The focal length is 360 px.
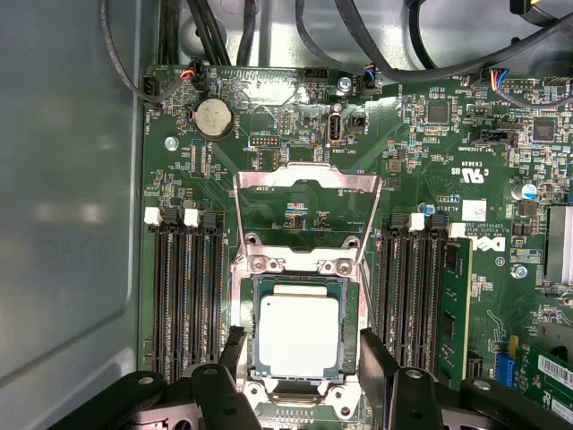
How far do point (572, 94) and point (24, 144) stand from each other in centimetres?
26.1

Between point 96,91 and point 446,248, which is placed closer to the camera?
point 96,91

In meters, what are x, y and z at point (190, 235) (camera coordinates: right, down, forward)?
(-0.052, 0.007, 0.194)

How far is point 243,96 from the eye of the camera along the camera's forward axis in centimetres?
19.8

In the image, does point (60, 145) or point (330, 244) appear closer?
point (60, 145)

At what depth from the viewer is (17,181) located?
0.11m

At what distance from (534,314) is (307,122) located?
0.17 meters

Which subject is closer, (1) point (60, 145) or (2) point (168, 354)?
(1) point (60, 145)

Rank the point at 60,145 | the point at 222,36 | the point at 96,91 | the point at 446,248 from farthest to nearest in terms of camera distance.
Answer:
the point at 222,36 → the point at 446,248 → the point at 96,91 → the point at 60,145

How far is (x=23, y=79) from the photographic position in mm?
115

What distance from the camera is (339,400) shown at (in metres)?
0.20

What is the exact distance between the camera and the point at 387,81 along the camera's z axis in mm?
196

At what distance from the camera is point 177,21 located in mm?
213

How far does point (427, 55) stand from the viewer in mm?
196

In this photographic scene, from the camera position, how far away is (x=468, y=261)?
6.53 inches

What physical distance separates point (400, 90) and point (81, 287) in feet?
0.62

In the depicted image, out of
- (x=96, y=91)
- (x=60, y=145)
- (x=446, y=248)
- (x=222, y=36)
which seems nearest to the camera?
(x=60, y=145)

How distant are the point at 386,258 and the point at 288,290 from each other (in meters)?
0.06

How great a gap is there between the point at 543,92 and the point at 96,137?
234 millimetres

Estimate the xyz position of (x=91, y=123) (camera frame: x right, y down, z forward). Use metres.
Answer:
(-0.085, -0.043, 0.155)

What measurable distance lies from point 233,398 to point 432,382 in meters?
0.06

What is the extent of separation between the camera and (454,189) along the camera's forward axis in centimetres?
19.7

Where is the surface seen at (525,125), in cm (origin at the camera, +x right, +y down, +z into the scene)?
(13.4, -5.3, 19.5)
